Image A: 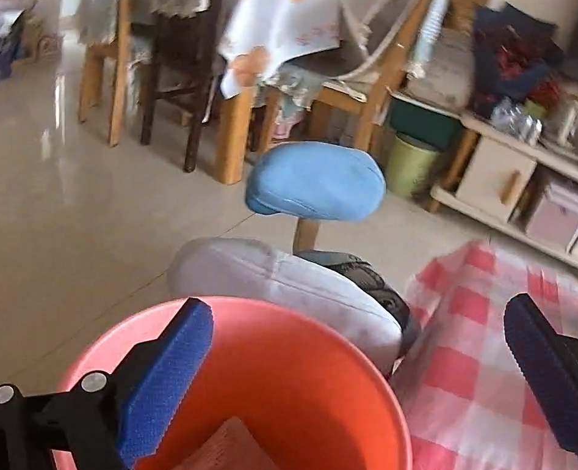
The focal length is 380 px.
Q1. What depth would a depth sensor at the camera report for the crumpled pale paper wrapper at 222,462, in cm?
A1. ~28.9 cm

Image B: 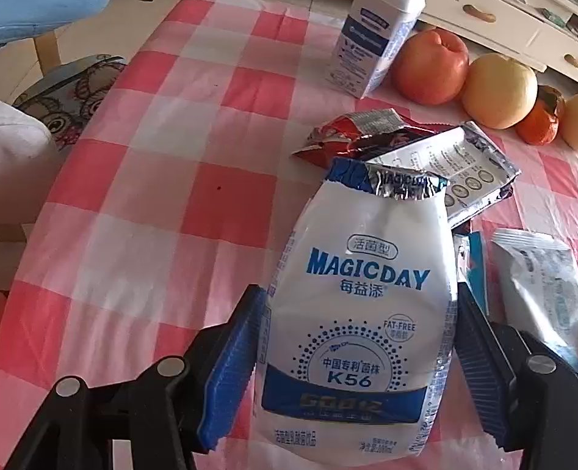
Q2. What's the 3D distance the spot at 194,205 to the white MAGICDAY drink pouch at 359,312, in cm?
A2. ~16.9 cm

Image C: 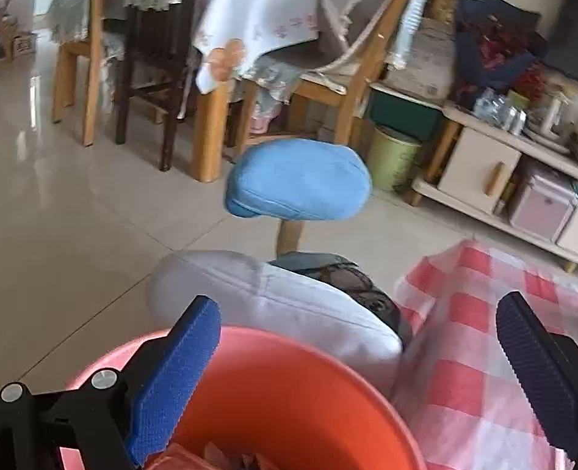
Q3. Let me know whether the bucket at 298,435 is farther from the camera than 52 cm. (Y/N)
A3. N

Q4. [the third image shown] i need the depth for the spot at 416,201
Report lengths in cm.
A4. ~150.2 cm

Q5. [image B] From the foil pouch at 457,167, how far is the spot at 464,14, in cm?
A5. ~130.2 cm

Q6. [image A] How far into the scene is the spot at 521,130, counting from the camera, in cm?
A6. ~115.6 cm

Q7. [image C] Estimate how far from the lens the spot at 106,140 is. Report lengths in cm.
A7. ~146.3 cm

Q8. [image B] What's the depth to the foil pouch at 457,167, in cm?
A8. ~22.1 cm

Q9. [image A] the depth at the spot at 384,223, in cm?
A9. ~139.8 cm

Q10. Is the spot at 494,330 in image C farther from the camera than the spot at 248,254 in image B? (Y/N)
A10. Y

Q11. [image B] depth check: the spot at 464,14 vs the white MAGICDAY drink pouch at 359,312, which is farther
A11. the spot at 464,14

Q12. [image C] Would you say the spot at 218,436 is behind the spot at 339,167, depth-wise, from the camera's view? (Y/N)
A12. N

